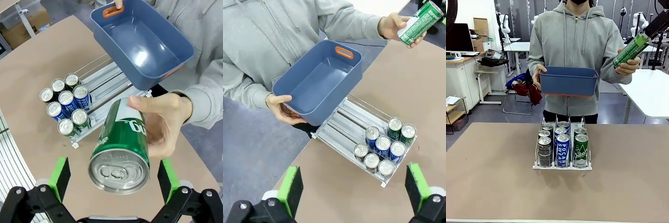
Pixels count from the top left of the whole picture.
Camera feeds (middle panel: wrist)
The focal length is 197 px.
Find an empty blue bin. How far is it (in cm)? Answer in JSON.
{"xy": [318, 79], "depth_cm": 71.7}
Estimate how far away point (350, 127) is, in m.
0.85
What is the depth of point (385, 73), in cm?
95.5
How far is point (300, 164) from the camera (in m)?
0.80
